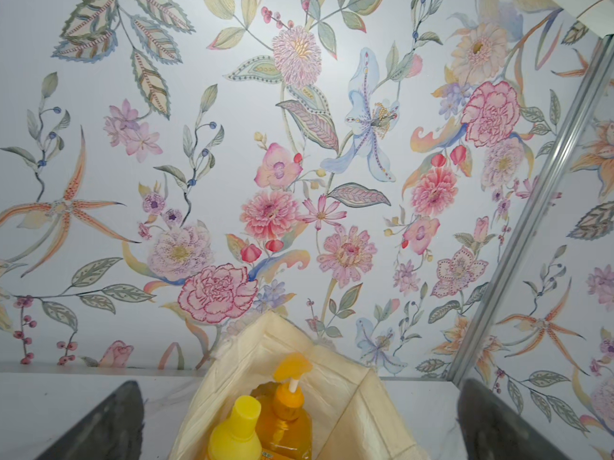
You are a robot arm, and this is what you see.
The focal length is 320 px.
Question: find the forward offset of the orange bottle near 286,424 from the fingertips along the gripper's pointing direction
Measure in cm. Leave out the unit.
Answer: 16.6

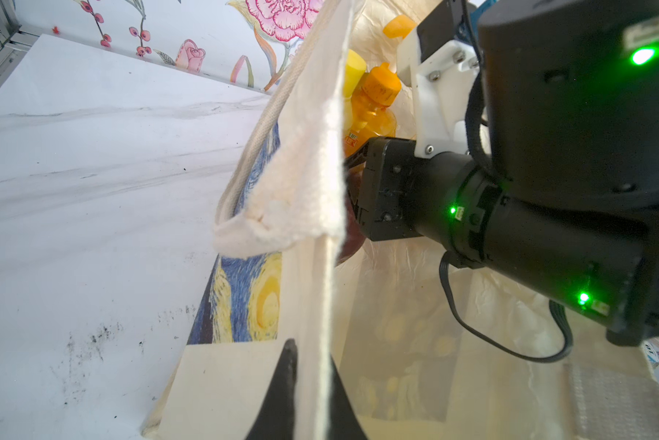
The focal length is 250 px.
Question: find the forward offset of the orange bottle from the fingertips along the gripper's pointing direction
Measure in cm. Leave out the unit.
Answer: 19.6

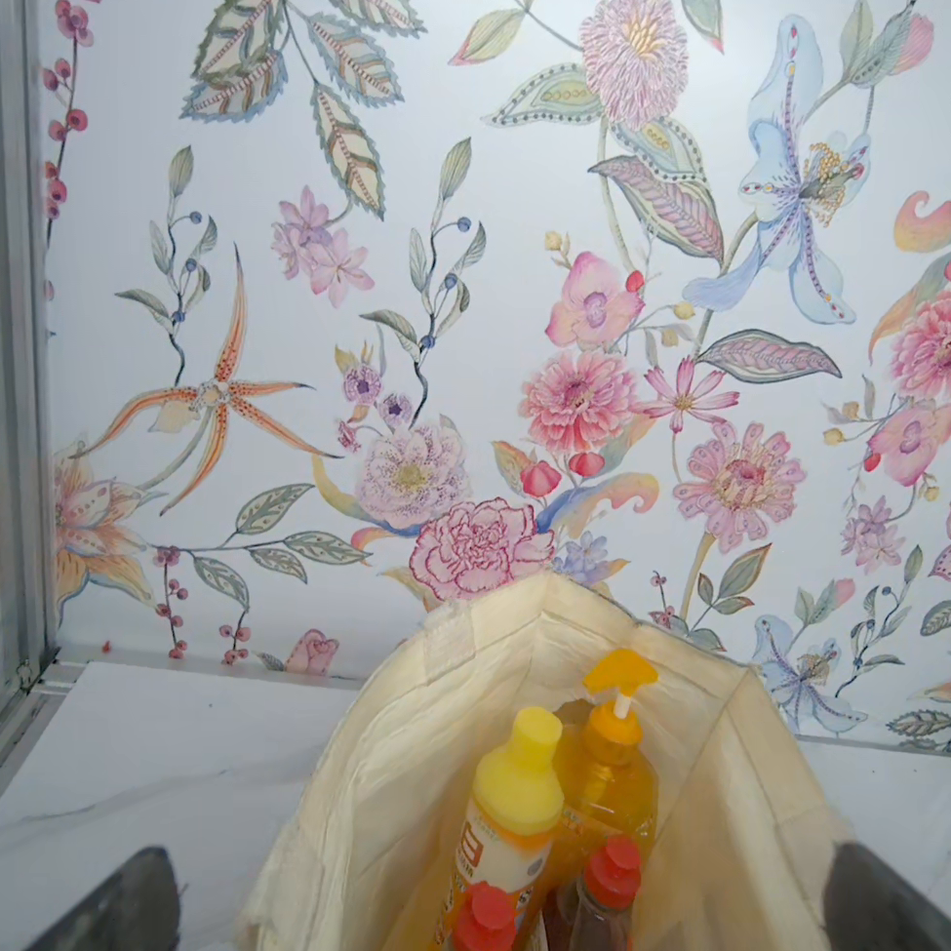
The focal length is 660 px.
Question: find the forward offset of the red cap near 485,919 from the fingertips along the gripper's pointing direction
Measure in cm. Leave out the unit.
Answer: 12.9

